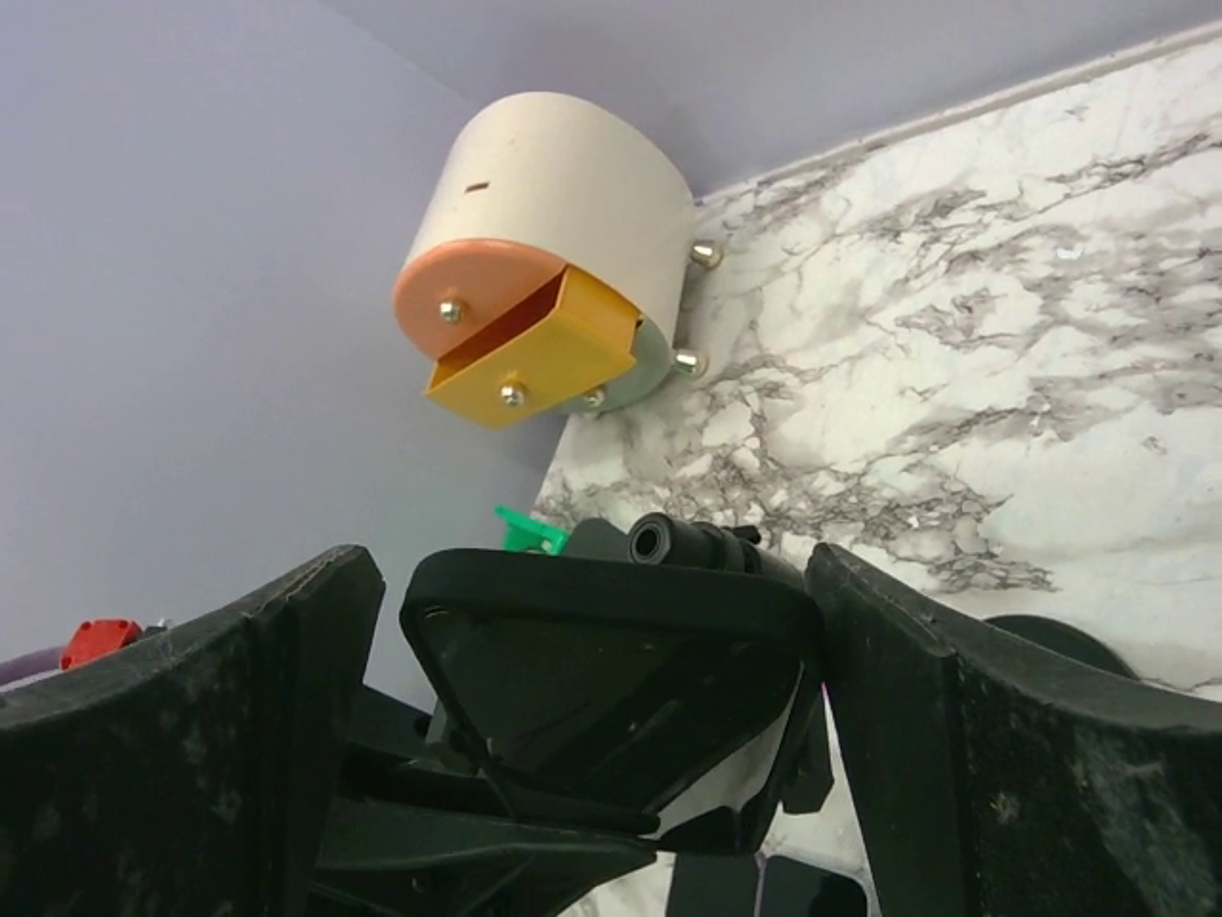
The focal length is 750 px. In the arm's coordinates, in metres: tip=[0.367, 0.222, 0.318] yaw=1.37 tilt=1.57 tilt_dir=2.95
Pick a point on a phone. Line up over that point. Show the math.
Phone: pixel (602, 658)
Where the gripper would land: (1156, 823)
Error right in the image ≈ 0.007 m (measured in the arm's xy plane; from this camera angle, the point appears left of the landing spot)
Error up in the image ≈ -0.023 m (measured in the arm's xy plane; from this camera angle, the point appears above the landing spot)
Image right, in the arm's axes = (cos(yaw), sin(yaw)) = (cos(1.37), sin(1.37)) = (0.199, 0.980)
Image up, in the arm's axes = (-sin(yaw), cos(yaw)) = (-0.980, 0.199)
Move = error right · image right + error up · image up = 0.007 · (0.199, 0.980) + (-0.023) · (-0.980, 0.199) = (0.024, 0.002) m
Target = tip + move = (0.367, 0.222) + (0.024, 0.002) = (0.391, 0.224) m
Length of the move = √(0.024² + 0.002²) = 0.024 m
Lined up to begin with (within 0.02 m)? 0.024 ≥ 0.02, so no
